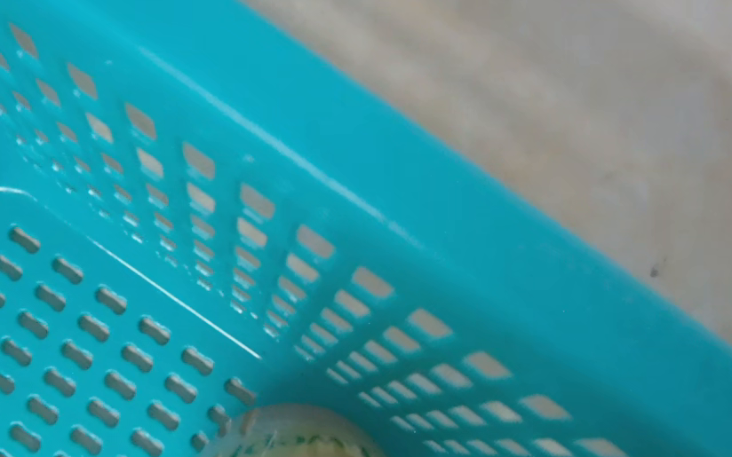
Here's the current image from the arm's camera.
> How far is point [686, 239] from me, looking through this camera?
Approximately 19.0cm.
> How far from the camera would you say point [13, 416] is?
Approximately 15.8cm.
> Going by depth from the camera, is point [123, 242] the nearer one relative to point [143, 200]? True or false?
False.
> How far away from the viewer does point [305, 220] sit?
Approximately 8.9cm.
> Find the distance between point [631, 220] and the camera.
Approximately 18.9cm.
